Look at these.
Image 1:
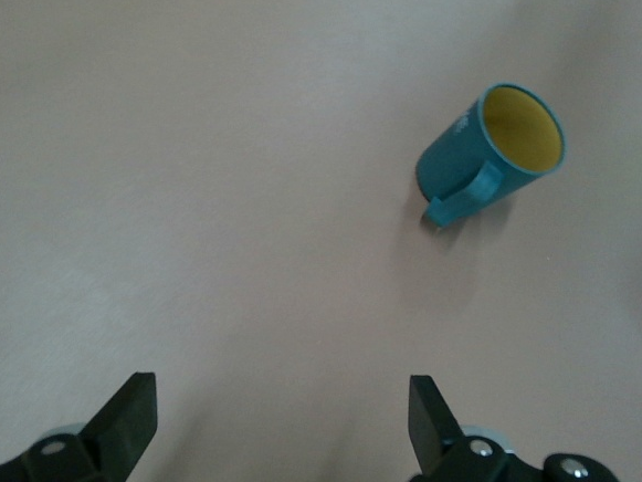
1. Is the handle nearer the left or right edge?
right
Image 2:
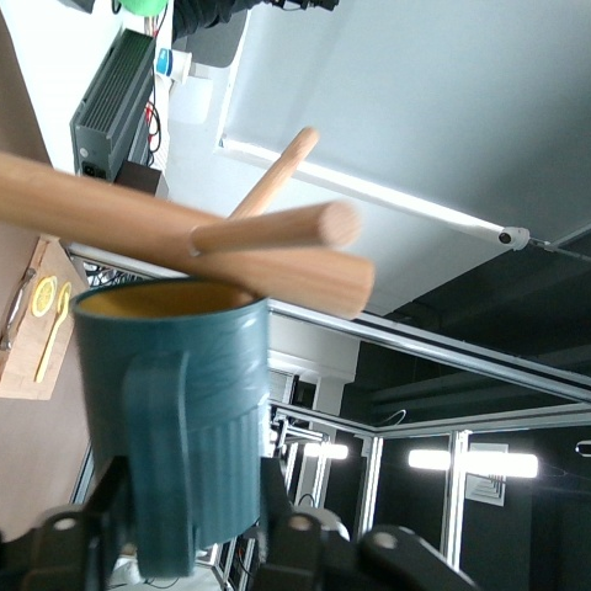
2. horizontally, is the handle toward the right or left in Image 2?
left
